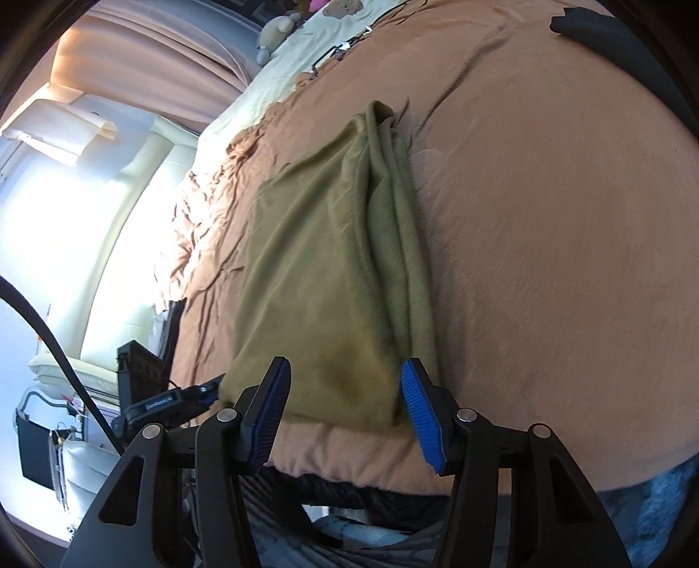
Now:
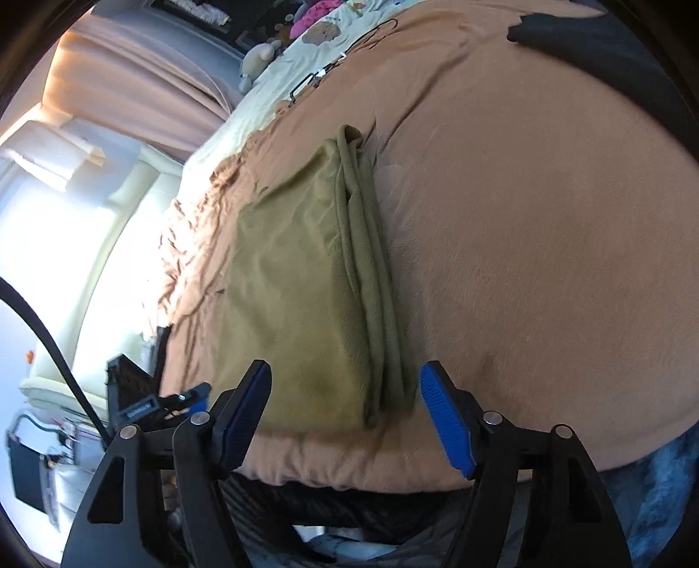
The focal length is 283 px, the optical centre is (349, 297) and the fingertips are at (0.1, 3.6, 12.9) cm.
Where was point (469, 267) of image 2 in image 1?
[516, 276]
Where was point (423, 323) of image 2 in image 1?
[465, 330]
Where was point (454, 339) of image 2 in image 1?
[497, 350]
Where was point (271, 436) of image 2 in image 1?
[289, 426]
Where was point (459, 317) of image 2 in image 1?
[502, 328]
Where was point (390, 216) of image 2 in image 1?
[430, 206]
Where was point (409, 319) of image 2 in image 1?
[449, 323]
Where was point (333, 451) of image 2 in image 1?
[360, 452]
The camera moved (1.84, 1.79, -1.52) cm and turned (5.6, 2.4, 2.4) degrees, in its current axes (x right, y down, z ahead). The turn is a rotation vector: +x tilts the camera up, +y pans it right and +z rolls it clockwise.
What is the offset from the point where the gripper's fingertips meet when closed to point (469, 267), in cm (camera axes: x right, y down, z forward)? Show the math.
In image 1: (516, 276)
Lens distortion: too large to triangulate
Depth ~ 18.3 cm
Right of the camera ~ 8.3 cm
Down from the camera ~ -2.1 cm
From the fingertips = (right, down, depth) - fingertips = (8.3, -2.1, 18.3) - (0.1, 3.6, 12.9) = (8.2, -5.7, 5.4) cm
Between the fingers? no
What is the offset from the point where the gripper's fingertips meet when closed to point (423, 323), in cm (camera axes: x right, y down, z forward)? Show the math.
In image 1: (465, 330)
Lens distortion: too large to triangulate
Depth ~ 19.2 cm
Right of the camera ~ 5.2 cm
Down from the camera ~ 1.8 cm
From the fingertips = (right, down, depth) - fingertips = (5.2, 1.8, 19.2) - (0.1, 3.6, 12.9) = (5.1, -1.8, 6.3) cm
Between the fingers? no
